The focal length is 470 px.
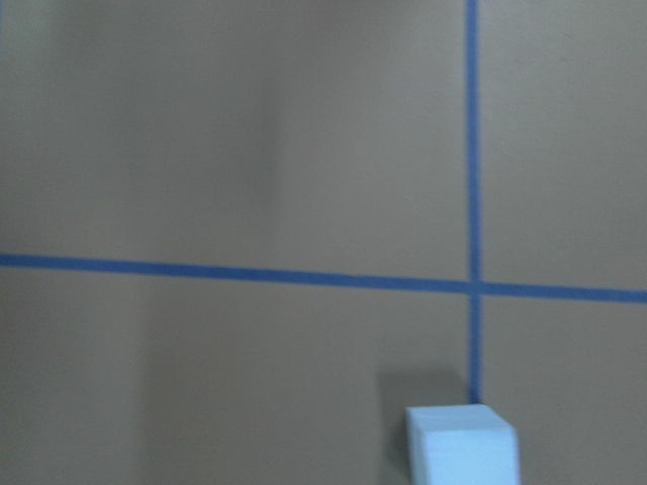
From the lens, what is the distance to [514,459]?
11.92 inches

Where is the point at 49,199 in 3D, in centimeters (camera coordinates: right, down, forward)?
(-22.2, -3.6, 37.9)

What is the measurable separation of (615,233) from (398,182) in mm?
175

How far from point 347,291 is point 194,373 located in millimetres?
136

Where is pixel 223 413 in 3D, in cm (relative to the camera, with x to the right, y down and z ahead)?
(-7.8, 13.2, 36.6)

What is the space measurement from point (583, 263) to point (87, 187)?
15.76 inches

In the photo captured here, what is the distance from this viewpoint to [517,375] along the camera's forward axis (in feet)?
1.196

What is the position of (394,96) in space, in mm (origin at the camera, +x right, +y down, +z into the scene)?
(57, -119, 378)

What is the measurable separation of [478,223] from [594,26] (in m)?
0.189

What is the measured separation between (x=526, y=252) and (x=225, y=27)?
30.2cm

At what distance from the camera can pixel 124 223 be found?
37.7cm

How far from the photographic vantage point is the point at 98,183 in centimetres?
37.9

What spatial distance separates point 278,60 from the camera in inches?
15.04

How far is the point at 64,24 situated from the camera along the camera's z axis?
15.22 inches

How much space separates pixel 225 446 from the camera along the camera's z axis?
0.364 meters

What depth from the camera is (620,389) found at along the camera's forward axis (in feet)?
1.191

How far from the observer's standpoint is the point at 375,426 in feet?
1.191

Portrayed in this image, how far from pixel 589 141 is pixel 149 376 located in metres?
0.396
